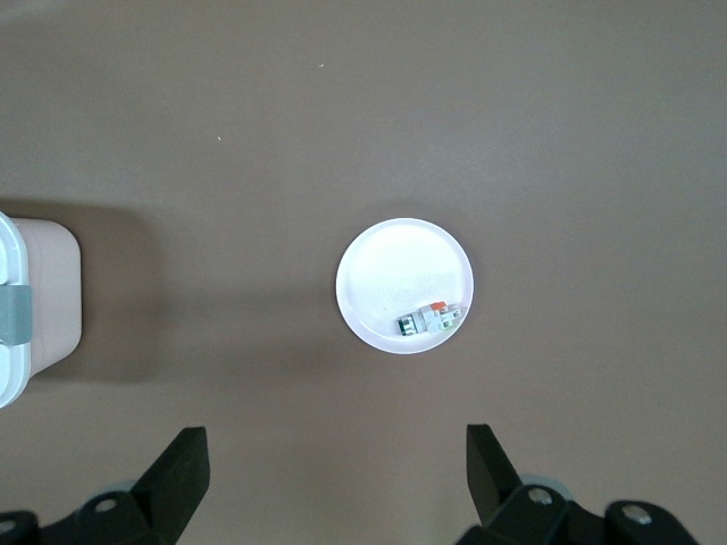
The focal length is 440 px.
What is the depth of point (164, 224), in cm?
60.8
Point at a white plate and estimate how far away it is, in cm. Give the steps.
Position in the image: (404, 266)
Edges: (336, 286), (473, 286)
Span in the image = 473 − 336 = 137 px
Physical span ≈ 18.5 cm
Depth = focal length × physical span ÷ span in the image = 440 × 18.5 ÷ 137 = 59.4 cm
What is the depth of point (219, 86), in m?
0.585
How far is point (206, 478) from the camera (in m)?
0.153
